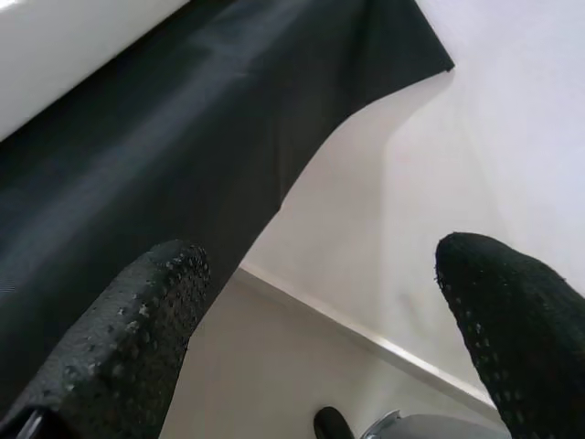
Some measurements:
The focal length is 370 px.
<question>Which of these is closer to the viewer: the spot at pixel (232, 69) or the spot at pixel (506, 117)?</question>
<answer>The spot at pixel (232, 69)</answer>
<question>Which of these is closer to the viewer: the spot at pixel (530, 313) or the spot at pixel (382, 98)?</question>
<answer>The spot at pixel (530, 313)</answer>
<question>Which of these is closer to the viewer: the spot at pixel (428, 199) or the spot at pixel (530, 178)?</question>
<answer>The spot at pixel (530, 178)</answer>
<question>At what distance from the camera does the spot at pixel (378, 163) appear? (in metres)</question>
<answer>0.430 meters</answer>
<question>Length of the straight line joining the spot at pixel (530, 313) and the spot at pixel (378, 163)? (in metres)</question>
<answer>0.378 meters</answer>
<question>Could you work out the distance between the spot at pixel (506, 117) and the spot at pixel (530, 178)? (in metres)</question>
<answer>0.073 meters</answer>
